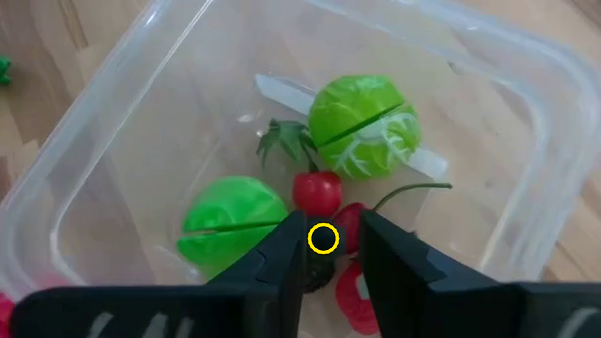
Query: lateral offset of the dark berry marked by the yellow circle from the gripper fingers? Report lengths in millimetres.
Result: left: 3 millimetres
